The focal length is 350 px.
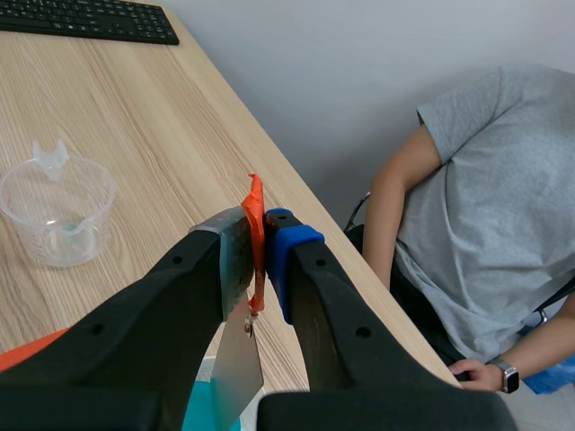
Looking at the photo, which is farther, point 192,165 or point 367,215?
point 367,215

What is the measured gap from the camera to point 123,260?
39.4 centimetres

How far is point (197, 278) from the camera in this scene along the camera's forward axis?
0.088 m

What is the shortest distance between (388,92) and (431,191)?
0.932 feet

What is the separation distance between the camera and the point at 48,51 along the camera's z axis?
54.4cm

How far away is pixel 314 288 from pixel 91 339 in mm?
45

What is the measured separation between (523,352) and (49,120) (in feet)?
3.133

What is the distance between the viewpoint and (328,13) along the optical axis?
0.755 metres

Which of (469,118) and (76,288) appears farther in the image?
(469,118)

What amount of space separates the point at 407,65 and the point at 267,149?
441 millimetres

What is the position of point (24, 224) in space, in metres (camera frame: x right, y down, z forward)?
(-0.225, 0.010, 0.291)

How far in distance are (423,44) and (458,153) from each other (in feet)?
0.873

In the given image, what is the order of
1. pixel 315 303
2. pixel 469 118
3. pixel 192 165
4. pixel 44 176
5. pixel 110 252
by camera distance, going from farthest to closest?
pixel 469 118 > pixel 192 165 > pixel 110 252 > pixel 44 176 > pixel 315 303

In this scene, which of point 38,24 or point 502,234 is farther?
point 502,234

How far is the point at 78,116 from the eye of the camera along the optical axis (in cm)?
49.2

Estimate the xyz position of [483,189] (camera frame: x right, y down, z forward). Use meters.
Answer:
(0.375, -0.046, 0.686)

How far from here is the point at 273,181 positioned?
22.54 inches

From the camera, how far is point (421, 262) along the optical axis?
0.735m

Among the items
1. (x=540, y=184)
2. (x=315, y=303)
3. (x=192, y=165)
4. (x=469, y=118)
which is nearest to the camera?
(x=315, y=303)

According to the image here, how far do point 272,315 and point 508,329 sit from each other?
58.5cm

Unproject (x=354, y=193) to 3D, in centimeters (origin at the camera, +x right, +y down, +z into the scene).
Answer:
(19.6, -6.4, 112.5)

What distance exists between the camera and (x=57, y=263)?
13.91 inches

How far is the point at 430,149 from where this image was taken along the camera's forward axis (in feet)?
2.462
